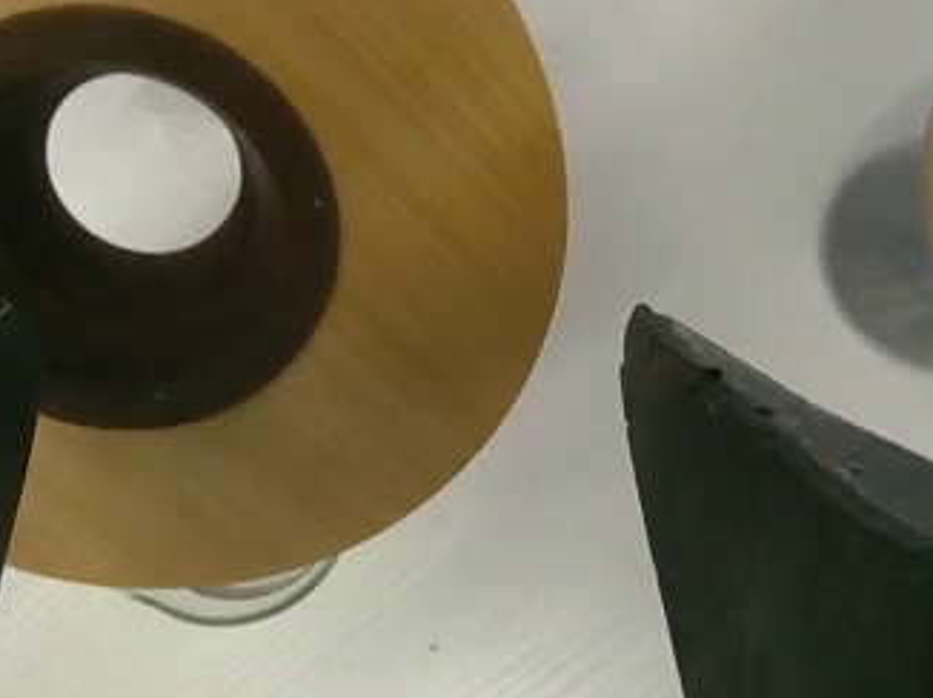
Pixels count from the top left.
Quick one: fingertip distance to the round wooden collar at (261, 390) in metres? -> 0.012 metres
